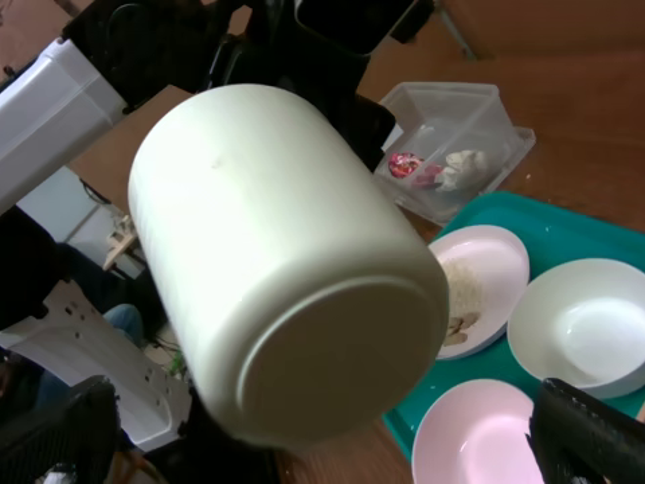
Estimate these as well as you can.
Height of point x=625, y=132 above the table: 0mm
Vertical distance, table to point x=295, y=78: 346mm
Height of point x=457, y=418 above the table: 36mm
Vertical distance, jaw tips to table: 314mm
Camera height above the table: 376mm
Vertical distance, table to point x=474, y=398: 42mm
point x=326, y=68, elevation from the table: 338mm
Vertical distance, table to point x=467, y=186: 32mm
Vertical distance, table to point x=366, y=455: 0mm
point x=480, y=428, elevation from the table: 17mm
